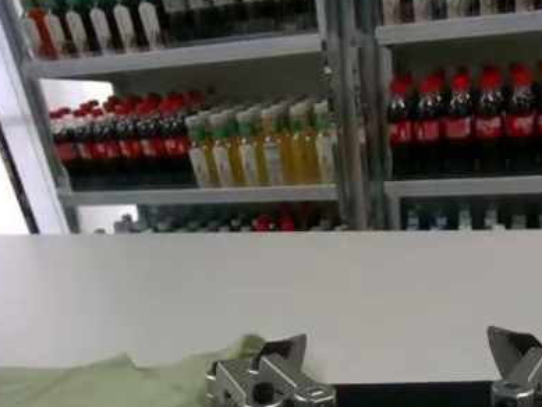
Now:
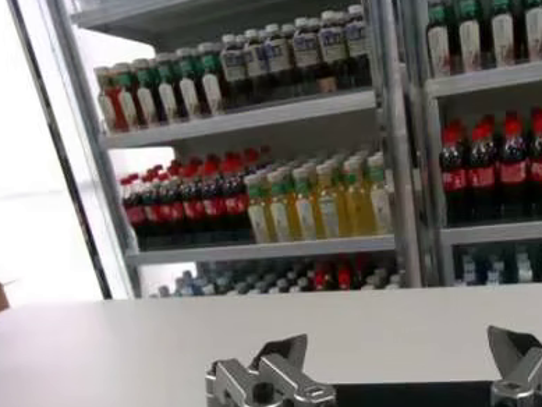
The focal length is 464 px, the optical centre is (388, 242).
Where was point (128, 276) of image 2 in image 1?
[63, 217]
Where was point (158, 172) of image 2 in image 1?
[92, 107]
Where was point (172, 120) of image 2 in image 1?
[105, 51]
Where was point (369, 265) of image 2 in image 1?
[314, 215]
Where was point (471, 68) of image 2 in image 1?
[422, 18]
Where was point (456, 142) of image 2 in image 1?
[404, 94]
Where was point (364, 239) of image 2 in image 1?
[308, 188]
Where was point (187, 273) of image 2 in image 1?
[127, 217]
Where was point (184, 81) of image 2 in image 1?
[119, 8]
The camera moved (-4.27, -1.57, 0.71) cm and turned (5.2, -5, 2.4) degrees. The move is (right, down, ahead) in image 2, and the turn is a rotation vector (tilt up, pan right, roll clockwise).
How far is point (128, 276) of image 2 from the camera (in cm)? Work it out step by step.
In image 1: (63, 217)
Lens distortion: small
Corrected for the turn = (63, 217) rotated by (-5.2, 5, -2.4) degrees = (120, 271)
Shift in x = 120 - 128 = -8 px, too small to triangulate
Depth: about 225.7 cm
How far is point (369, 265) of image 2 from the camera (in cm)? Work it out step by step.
In image 1: (314, 215)
Lens distortion: small
Corrected for the turn = (314, 215) rotated by (-5.2, 5, -2.4) degrees = (355, 259)
Shift in x = 355 - 369 = -14 px
Pixels from centre = 355 - 388 = -33 px
Depth = (focal length * move right - pixels from centre * move ahead) / shift = (464 * (-4.27) - (-33) * 0.71) / (-14) = (-1981.28 - (-23.43)) / (-14) = -1957.85 / (-14) = 139.8 cm
